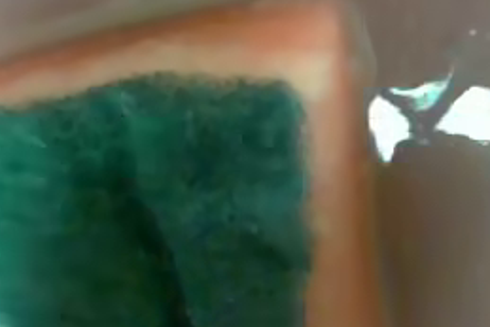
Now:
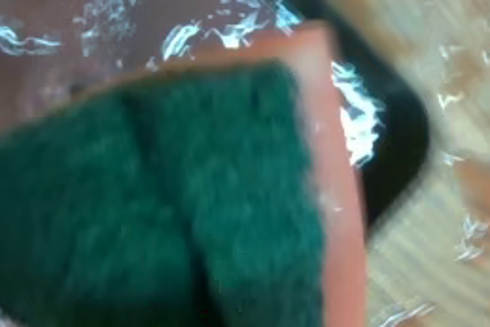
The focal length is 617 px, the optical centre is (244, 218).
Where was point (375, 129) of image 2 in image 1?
out of view
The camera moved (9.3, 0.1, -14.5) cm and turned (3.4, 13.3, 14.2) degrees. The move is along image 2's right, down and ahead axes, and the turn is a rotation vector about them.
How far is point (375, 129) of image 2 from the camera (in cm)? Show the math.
Match in image 1: out of view, so can't triangulate
Depth ~ 24.4 cm
